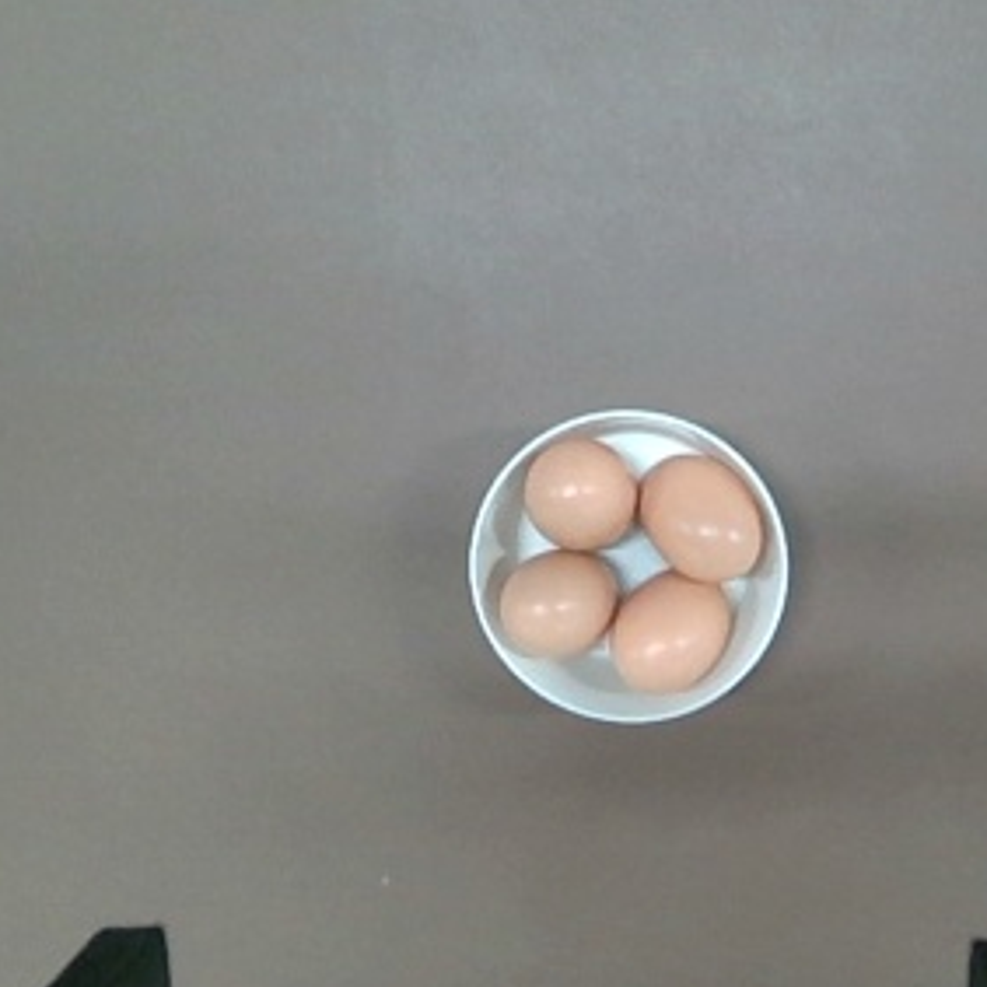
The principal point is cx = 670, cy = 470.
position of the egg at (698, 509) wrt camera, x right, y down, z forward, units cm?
(1.0, 1.4, 50.4)

